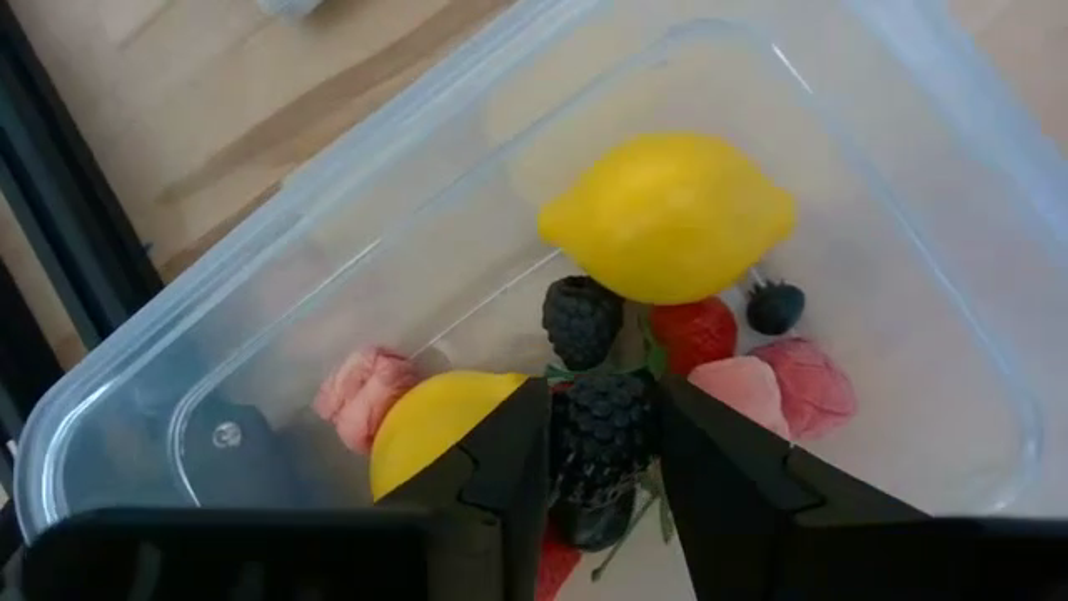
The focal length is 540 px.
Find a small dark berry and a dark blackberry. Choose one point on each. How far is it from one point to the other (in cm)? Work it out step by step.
Small dark berry: pixel (773, 308), depth ≈ 15.0 cm
Dark blackberry: pixel (596, 438), depth ≈ 9.7 cm
Gap across the image ≈ 6.0 cm
Depth gap = 15.0 - 9.7 = 5.3 cm
Total distance = √(gap across the image² + depth gap²) = √(6.0² + 5.3²) = 8.0 cm
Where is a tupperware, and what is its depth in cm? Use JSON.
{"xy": [251, 334], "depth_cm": 18.5}
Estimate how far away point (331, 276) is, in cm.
18.1
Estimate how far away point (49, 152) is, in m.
0.177
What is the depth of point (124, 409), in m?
0.110
